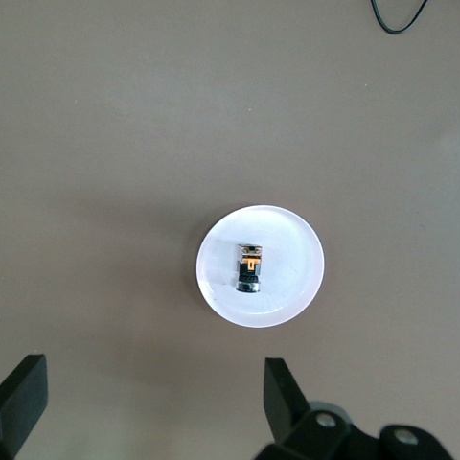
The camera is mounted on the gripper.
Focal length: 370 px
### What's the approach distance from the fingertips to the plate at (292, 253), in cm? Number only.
38.1

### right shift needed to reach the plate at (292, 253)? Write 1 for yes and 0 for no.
1

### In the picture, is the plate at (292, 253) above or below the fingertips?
above

